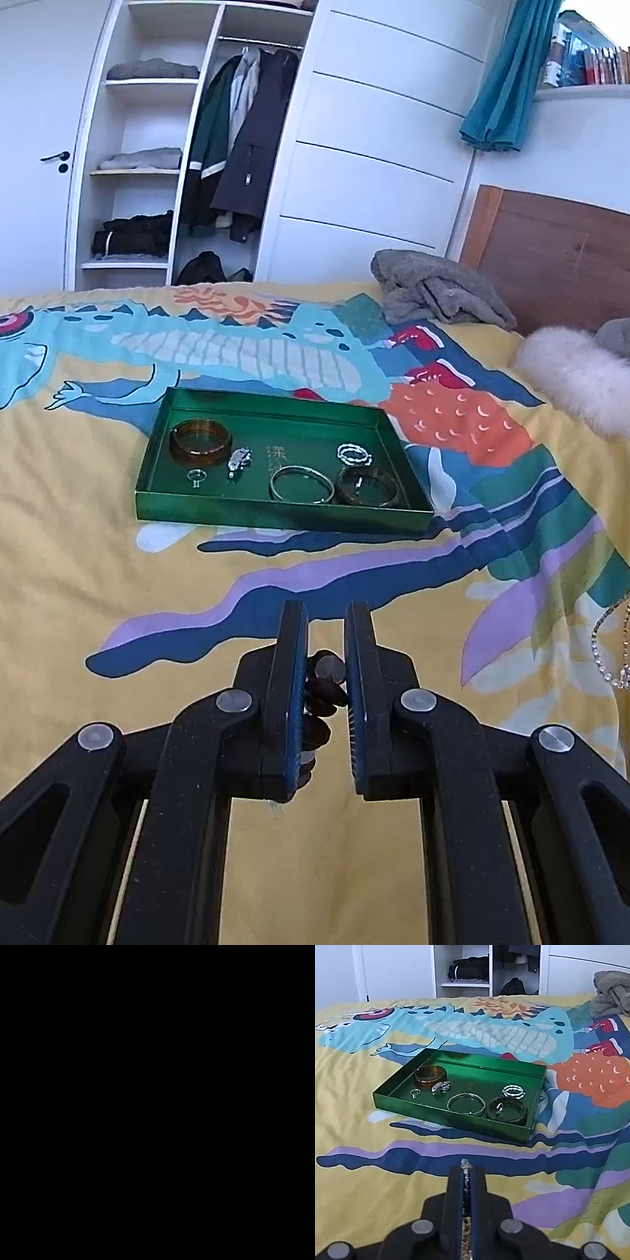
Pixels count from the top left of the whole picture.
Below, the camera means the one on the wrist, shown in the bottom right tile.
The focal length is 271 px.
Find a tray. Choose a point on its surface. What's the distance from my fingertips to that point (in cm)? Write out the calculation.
Where the fingertips would meet: at (469, 1175), depth ≈ 12.9 cm
Tray: at (400, 1104), depth ≈ 48.8 cm
Forward = object depth - fingertip depth = 48.8 - 12.9 = 35.9 cm
Right of the fingertips ≈ -12.3 cm
Down from the fingertips ≈ -3.0 cm
Total distance = √(forward² + right² + down²) = √(35.9² + (-12.3)² + (-3.0)²) = 38.1 cm
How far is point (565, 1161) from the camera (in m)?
0.375
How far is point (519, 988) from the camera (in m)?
1.779
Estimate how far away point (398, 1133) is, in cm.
44.8
